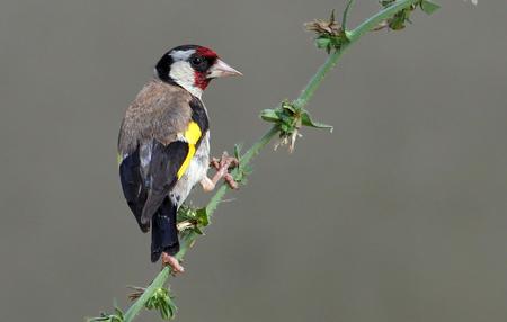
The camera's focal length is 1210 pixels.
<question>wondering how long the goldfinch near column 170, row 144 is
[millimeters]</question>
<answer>about 115 millimeters</answer>
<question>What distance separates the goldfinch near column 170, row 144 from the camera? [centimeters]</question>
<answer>about 62.5 centimeters</answer>
